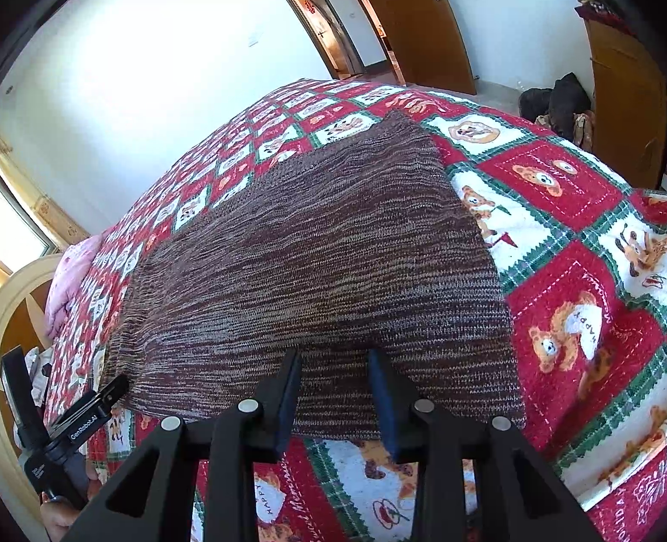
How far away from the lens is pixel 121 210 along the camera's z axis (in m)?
1.783

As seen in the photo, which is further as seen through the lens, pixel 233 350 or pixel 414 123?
pixel 414 123

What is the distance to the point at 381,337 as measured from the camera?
117mm

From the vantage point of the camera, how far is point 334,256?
15.7 centimetres

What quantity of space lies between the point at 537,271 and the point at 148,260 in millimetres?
426

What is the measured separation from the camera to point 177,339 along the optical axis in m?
0.187

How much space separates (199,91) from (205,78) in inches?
4.65

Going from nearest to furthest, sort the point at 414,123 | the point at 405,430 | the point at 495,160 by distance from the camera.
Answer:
the point at 405,430, the point at 495,160, the point at 414,123

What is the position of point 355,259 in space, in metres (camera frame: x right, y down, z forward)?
(0.013, -0.007, 0.148)

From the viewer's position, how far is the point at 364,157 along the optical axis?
19.6 cm

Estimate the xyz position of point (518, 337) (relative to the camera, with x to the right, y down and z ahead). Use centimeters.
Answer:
(8.5, 2.9, 9.6)

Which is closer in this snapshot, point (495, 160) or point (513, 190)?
point (513, 190)

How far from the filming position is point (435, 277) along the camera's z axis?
0.117 metres

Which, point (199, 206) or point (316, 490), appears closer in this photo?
point (316, 490)

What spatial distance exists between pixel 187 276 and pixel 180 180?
1.924ft

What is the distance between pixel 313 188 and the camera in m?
0.210

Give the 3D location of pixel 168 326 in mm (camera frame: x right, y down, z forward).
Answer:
(-153, 49, 205)

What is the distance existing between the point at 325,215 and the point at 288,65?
7.374 feet

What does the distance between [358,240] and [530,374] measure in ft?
0.386

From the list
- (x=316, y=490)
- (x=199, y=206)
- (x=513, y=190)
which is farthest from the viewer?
(x=199, y=206)

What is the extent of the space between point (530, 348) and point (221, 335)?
7.22 inches

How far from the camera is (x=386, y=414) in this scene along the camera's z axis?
0.074 meters

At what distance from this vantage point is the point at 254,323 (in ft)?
0.519
